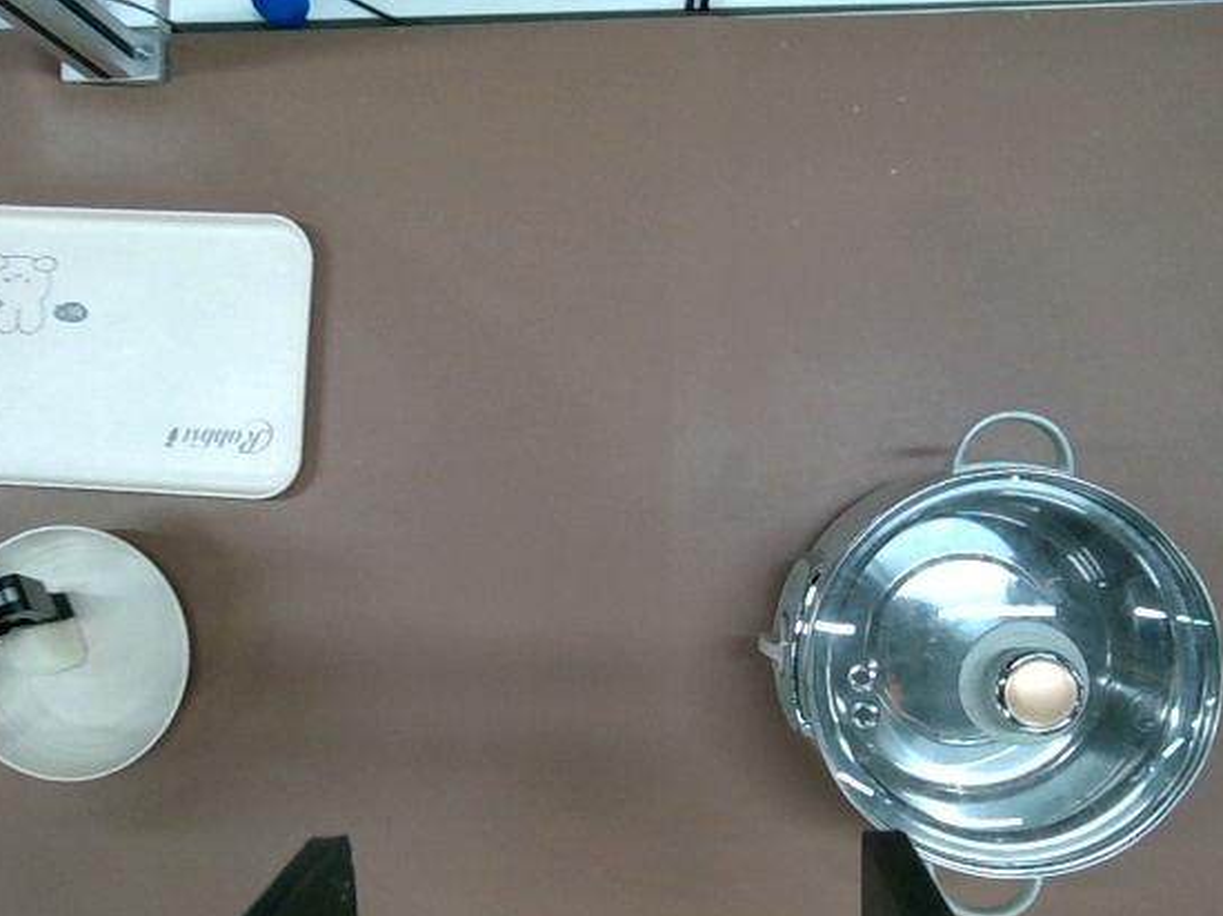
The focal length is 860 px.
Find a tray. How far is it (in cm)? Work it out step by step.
Position in the image: (130, 347)
Opposite edges: (123, 491), (132, 211)
Size in the image = sqrt((132 - 123)**2 + (491 - 211)**2) = 280 px
Physical size ~ 22.0 cm
Depth = focal length * physical size / size in the image = 860 * 22.0 / 280 = 67.6 cm
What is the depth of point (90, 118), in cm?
68.0
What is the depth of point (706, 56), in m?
0.65
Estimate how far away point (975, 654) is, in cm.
48.2
